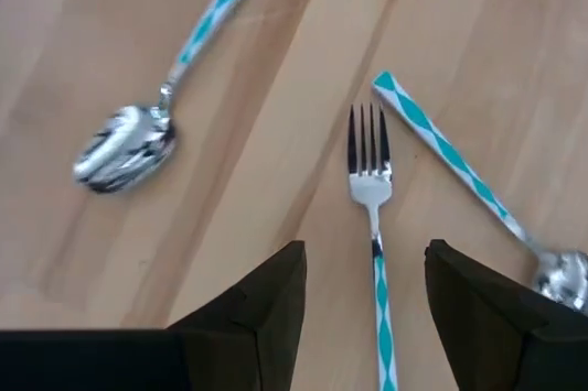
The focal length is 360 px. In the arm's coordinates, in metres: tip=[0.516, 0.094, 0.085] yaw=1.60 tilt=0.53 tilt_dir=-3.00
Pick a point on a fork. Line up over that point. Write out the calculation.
Fork: at (373, 232)
Going straight down, the gripper lands at: (358, 255)
Offset right in the picture ≈ 0.008 m
Offset up in the picture ≈ 0.012 m
Picture right, in the arm's axes = (cos(yaw), sin(yaw)) = (cos(1.60), sin(1.60)) = (-0.029, 1.000)
Picture up, in the arm's axes = (-sin(yaw), cos(yaw)) = (-1.000, -0.029)
Move = offset right * picture right + offset up * picture up = 0.008 * (-0.029, 1.000) + 0.012 * (-1.000, -0.029) = (-0.012, 0.008) m
Target = tip + move = (0.516, 0.094) + (-0.012, 0.008) = (0.504, 0.102) m
Length of the move = sqrt((-0.012)^2 + 0.008^2) = 0.014 m
Lined up before the move (within 0.02 m)? 0.014 < 0.02, so yes
